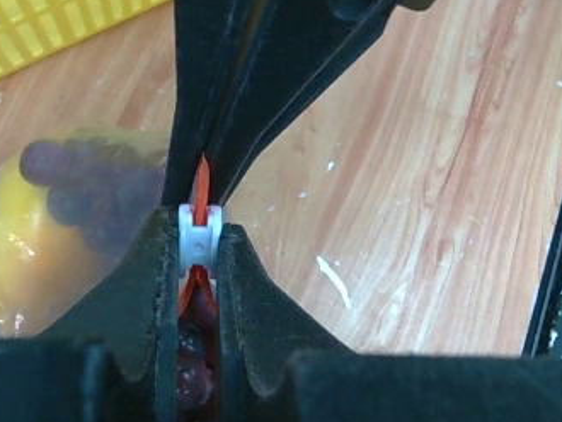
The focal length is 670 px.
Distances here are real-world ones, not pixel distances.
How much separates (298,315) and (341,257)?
0.314m

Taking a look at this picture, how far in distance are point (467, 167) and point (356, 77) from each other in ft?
0.295

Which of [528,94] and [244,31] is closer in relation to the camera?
[244,31]

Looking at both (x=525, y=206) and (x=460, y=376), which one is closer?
(x=460, y=376)

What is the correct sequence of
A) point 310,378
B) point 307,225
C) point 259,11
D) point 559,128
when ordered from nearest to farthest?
point 310,378, point 259,11, point 307,225, point 559,128

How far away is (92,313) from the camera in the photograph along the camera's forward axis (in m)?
0.088

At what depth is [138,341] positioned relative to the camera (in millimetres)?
79

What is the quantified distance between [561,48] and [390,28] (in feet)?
0.375

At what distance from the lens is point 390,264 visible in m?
0.406

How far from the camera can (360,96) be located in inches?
17.16

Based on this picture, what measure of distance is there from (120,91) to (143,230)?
0.313m

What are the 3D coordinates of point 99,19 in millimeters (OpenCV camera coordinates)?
(-116, -122, 407)

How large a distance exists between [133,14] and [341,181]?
0.175 meters

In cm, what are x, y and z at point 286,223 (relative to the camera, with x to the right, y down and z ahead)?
(0.3, 0.7, 40.6)

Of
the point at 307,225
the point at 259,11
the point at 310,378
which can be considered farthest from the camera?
the point at 307,225

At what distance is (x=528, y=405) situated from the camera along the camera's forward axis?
35 millimetres

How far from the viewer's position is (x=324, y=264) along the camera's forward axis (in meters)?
0.402

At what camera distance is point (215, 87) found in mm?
134

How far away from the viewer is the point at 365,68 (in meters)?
0.442

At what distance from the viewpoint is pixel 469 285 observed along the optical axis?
407 millimetres

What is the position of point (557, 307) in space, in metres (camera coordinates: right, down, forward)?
(0.158, 0.054, 0.409)

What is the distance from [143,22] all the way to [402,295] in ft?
0.794

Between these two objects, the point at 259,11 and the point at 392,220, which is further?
the point at 392,220
